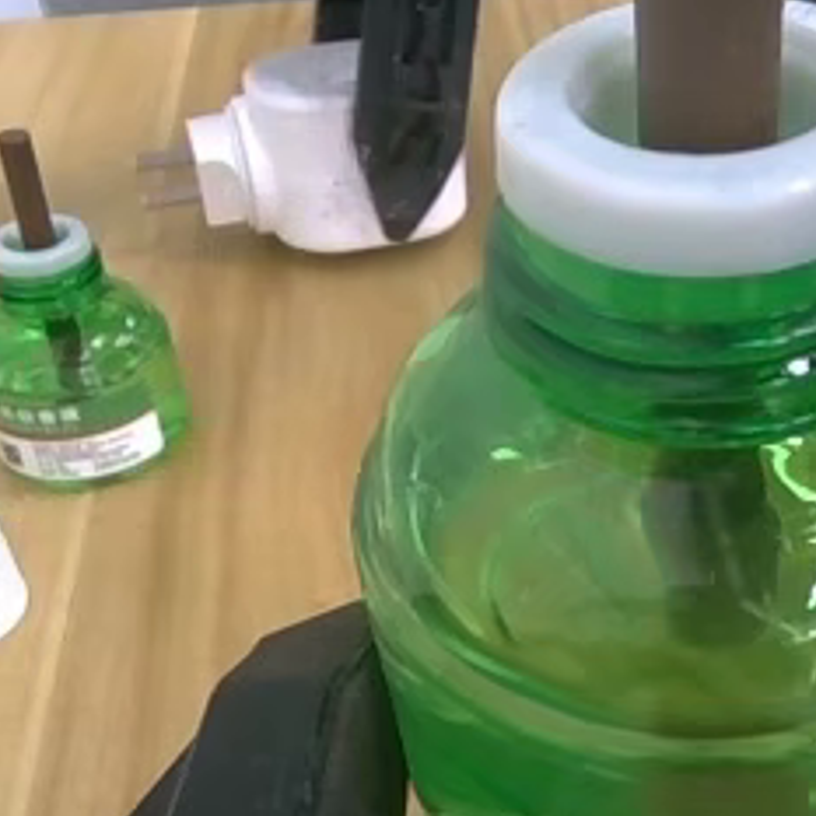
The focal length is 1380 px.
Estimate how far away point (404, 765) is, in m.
0.088
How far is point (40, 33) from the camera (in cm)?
52.1
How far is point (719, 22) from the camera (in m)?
0.063
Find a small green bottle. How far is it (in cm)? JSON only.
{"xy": [75, 372], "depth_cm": 28.5}
